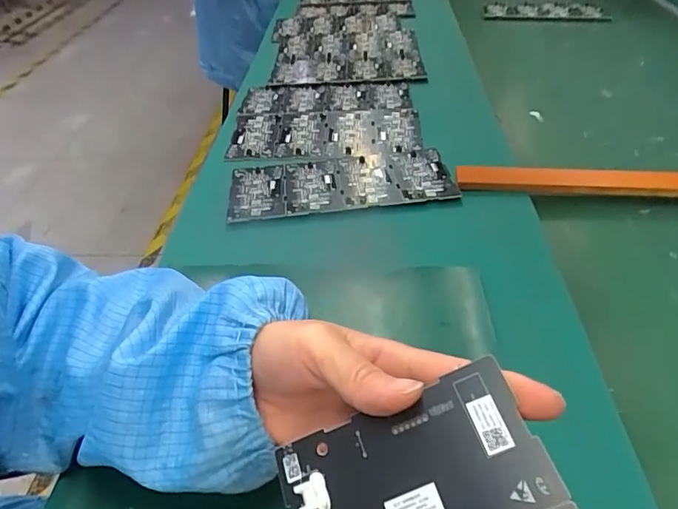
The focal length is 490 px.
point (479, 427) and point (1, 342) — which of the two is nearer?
point (479, 427)

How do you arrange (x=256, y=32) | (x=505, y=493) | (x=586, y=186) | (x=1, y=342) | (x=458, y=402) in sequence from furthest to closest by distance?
(x=256, y=32)
(x=586, y=186)
(x=1, y=342)
(x=458, y=402)
(x=505, y=493)

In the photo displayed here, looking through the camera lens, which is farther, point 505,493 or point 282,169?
point 282,169

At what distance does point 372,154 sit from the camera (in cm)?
54.8

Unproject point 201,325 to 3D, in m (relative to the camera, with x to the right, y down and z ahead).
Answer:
(-0.070, 0.036, 0.251)

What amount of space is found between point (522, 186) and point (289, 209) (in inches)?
9.06

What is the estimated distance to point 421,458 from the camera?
186mm

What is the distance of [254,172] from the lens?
0.54 m

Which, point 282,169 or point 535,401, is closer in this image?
point 535,401

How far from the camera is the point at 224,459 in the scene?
0.732 feet

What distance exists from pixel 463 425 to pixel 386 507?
42mm

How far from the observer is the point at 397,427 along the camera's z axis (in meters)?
0.19

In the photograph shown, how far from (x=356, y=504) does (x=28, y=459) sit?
0.693 feet

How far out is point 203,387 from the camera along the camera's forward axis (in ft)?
0.75

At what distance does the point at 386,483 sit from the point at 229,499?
0.437ft

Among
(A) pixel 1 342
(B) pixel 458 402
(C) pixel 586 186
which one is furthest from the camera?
(C) pixel 586 186

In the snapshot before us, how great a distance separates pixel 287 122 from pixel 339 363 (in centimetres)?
47.0

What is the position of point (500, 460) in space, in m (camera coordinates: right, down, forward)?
(0.058, 0.074, 0.176)

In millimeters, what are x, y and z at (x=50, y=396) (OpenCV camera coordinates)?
(-170, 83, 289)

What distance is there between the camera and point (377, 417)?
19.6 centimetres

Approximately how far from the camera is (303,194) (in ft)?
1.62

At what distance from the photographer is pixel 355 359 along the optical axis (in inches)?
8.08

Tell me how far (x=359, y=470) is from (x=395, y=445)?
0.02 metres
